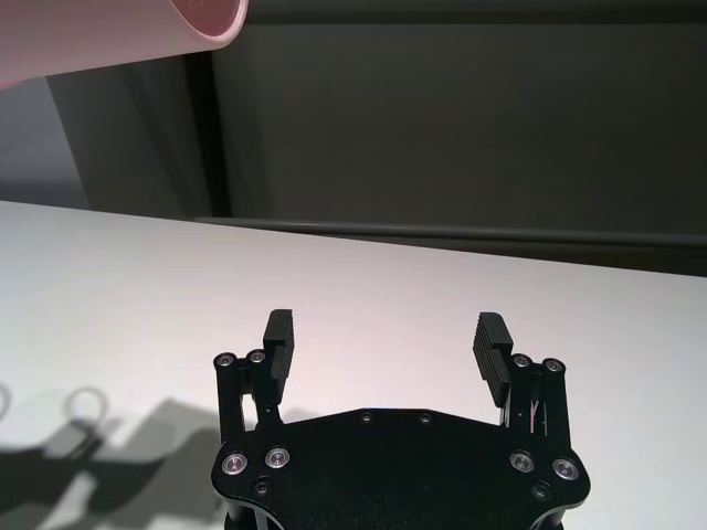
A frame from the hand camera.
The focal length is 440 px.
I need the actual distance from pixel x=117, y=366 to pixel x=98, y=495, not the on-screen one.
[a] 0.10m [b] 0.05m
a
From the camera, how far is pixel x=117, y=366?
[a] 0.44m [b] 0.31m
b
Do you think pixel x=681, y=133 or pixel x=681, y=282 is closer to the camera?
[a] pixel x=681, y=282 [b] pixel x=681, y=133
a
